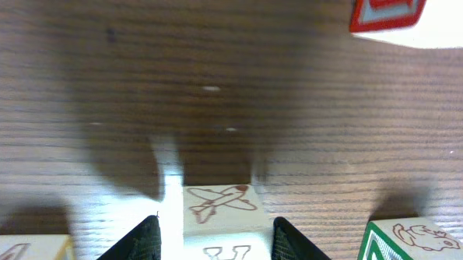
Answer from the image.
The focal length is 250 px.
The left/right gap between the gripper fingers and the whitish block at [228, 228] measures 0.5 cm to the right.
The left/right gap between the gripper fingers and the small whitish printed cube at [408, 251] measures 8.2 cm to the right.
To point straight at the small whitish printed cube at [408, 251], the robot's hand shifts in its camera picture down.
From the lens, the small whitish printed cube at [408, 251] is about 10.5 cm away.
